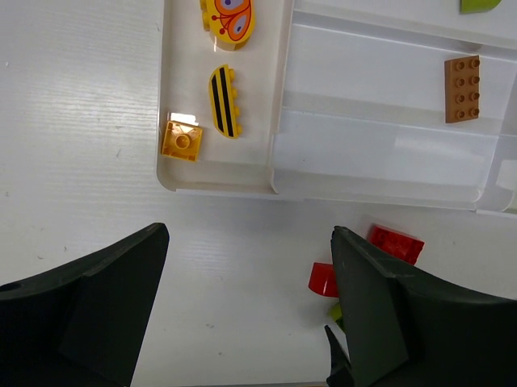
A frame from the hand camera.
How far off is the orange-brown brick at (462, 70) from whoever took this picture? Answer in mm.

320 millimeters

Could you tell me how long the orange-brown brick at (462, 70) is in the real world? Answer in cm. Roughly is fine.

6 centimeters

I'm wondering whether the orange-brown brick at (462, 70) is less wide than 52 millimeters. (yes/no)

yes

